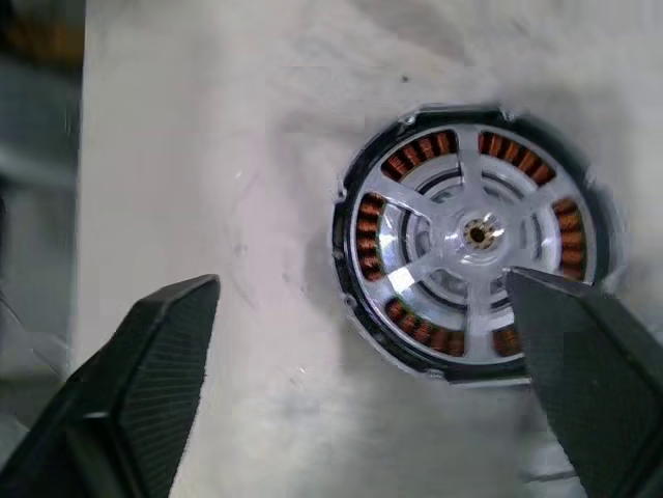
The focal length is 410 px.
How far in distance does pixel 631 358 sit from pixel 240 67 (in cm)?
17.1

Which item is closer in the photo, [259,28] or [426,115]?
[426,115]

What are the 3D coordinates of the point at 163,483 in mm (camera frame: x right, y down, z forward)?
(-28, 41, 69)

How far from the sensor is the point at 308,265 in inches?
6.45

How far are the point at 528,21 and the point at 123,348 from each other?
0.657 feet

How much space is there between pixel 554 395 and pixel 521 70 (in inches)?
5.75

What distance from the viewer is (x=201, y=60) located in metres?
0.177

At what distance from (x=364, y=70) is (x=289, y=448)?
0.158 meters

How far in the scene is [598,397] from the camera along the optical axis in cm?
6.7

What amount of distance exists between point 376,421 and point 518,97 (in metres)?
0.144

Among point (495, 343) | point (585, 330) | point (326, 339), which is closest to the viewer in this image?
point (585, 330)

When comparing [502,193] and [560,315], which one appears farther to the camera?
[502,193]

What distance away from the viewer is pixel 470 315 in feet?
0.438

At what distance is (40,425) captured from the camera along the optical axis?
0.055 metres

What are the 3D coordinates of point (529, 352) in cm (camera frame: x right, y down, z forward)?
(4.4, 2.3, 8.9)

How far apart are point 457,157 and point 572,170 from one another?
4.0cm

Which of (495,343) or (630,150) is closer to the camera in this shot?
(495,343)

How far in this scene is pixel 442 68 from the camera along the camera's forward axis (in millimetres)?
174

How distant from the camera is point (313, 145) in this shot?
171 millimetres

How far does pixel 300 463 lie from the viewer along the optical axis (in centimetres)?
15.6

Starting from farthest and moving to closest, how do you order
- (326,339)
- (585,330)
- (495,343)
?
(326,339) → (495,343) → (585,330)

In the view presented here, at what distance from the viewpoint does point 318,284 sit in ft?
0.533

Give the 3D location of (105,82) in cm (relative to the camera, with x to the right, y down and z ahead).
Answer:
(-9.7, -7.2, 17.7)
